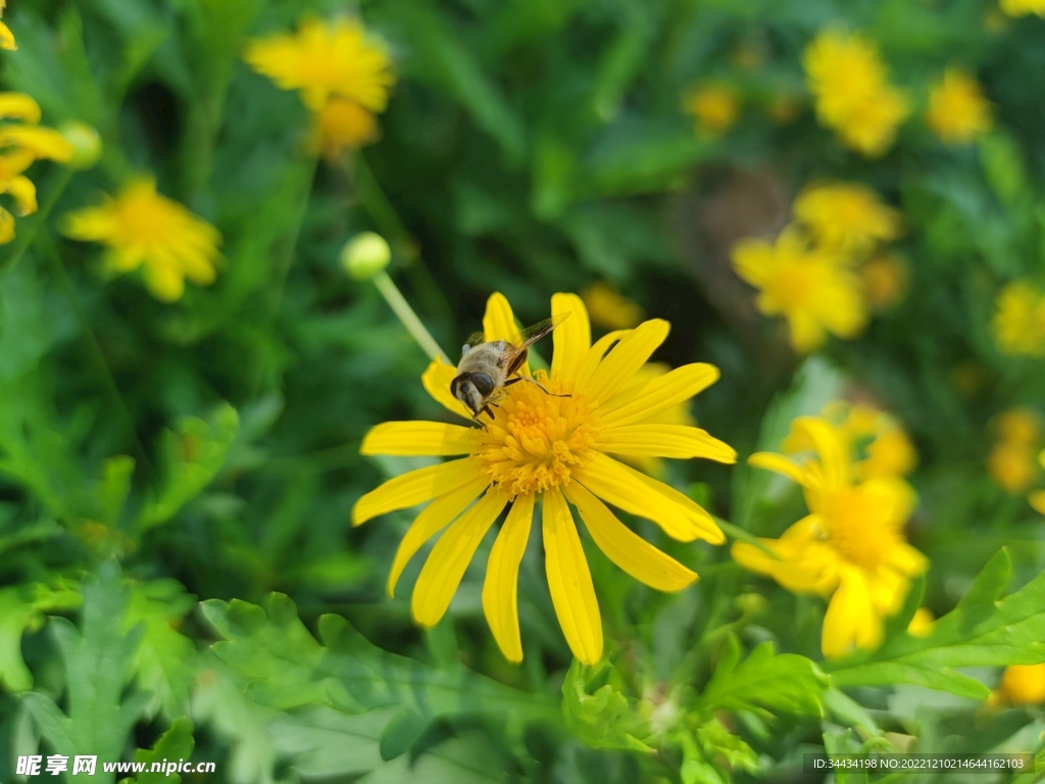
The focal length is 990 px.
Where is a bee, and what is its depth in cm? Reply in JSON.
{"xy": [496, 365], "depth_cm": 12.4}
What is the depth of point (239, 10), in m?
0.169
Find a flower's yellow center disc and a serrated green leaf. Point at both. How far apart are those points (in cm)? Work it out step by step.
Flower's yellow center disc: at (536, 436), depth ≈ 11.9 cm
Serrated green leaf: at (352, 669), depth ≈ 12.2 cm
Offset across the image ≈ 3.6 cm
Depth offset = 12.2 - 11.9 = 0.3 cm
Total distance = √(offset across the image² + depth offset²) = √(3.6² + 0.3²) = 3.6 cm
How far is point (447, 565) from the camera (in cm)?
11.7
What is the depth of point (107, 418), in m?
0.166
